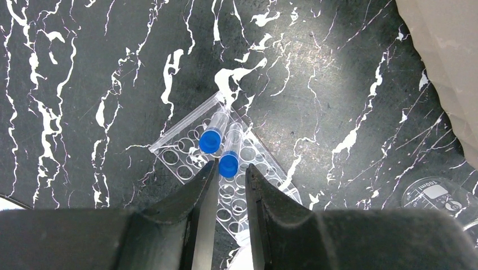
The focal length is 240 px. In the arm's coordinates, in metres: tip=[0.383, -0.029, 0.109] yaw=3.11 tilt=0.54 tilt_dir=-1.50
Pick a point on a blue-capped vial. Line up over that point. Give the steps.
Blue-capped vial: pixel (211, 137)
Spot straight below the gripper: (230, 166)
Gap right in the image ≈ -0.013 m
Gap up in the image ≈ 0.017 m
Image right, in the arm's axes = (cos(yaw), sin(yaw)) = (cos(3.11), sin(3.11)) = (-1.000, 0.032)
Image up, in the arm's axes = (-sin(yaw), cos(yaw)) = (-0.032, -1.000)
Move = gap right × image right + gap up × image up = -0.013 × (-1.000, 0.032) + 0.017 × (-0.032, -1.000) = (0.012, -0.017) m
Goal = tip + move = (0.383, -0.029) + (0.012, -0.017) = (0.395, -0.046) m
Length of the move = √(0.012² + (-0.017)²) = 0.021 m
Lined up to begin with (within 0.02 m)? 0.021 ≥ 0.02, so no
